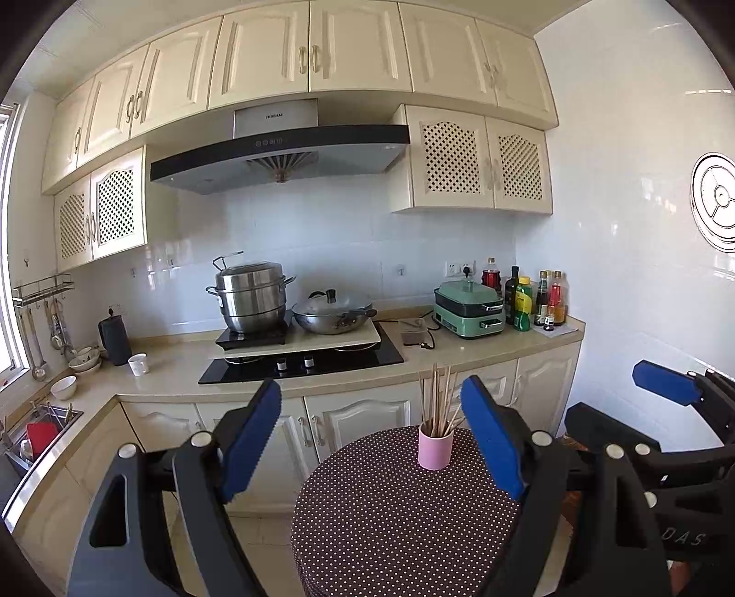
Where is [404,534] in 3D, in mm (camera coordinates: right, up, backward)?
(70, -439, -413)

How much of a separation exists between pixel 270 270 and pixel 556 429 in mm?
1571

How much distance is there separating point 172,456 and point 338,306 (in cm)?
97.1

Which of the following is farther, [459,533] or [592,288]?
[592,288]

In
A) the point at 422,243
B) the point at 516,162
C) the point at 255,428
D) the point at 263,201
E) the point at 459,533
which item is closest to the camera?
the point at 255,428

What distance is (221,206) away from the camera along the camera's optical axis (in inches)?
45.68

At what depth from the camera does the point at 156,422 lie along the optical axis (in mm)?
790

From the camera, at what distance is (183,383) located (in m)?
0.856

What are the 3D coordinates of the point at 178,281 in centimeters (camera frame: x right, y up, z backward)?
(-97.3, 13.2, -120.8)

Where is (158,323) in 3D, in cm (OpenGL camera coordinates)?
(-115.0, -9.0, -123.6)

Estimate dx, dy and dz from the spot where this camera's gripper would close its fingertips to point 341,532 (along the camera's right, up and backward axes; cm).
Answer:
(-5.3, -41.0, -29.5)

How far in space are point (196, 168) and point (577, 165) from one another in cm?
147.4

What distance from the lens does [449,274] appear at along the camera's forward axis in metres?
1.430

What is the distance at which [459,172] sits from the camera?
0.997 meters

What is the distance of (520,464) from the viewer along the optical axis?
0.068m

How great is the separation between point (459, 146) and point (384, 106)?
33.7cm

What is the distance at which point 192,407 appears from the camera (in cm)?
80.0

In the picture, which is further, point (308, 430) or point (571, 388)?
point (571, 388)

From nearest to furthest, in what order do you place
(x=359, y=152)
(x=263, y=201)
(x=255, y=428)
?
1. (x=255, y=428)
2. (x=359, y=152)
3. (x=263, y=201)

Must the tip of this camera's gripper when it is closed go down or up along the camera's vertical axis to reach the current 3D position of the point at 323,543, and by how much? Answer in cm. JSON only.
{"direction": "down", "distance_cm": 42.1}

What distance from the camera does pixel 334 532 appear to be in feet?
1.405

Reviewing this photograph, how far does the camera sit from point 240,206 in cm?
117.8

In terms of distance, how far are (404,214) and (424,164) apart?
363 mm

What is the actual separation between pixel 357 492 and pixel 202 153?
1.017 metres

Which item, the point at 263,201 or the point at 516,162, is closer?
the point at 516,162

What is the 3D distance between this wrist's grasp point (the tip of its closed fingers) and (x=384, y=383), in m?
0.779

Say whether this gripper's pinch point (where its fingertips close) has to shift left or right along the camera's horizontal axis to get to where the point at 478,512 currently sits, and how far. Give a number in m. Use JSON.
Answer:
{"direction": "right", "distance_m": 0.225}
